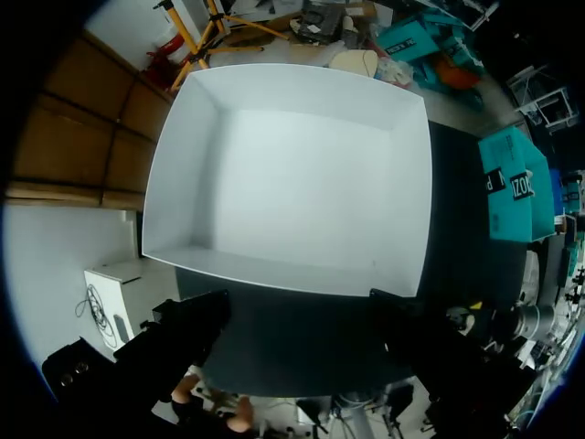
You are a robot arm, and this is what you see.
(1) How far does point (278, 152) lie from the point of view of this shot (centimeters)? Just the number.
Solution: 34
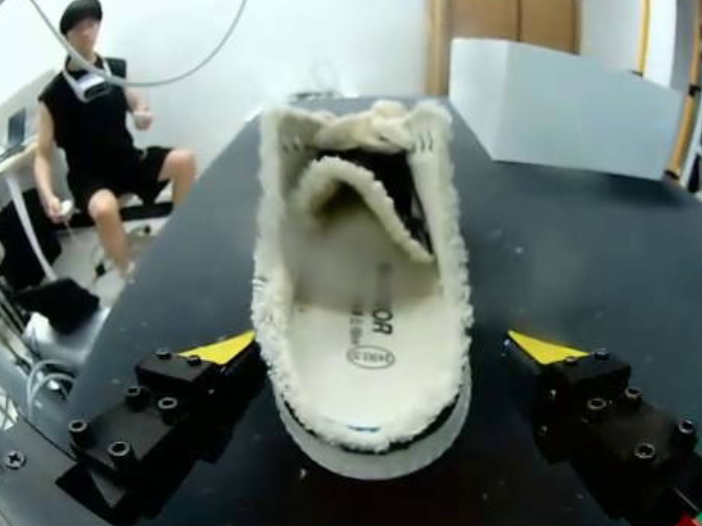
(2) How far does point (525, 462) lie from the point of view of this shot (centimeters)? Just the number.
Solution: 10
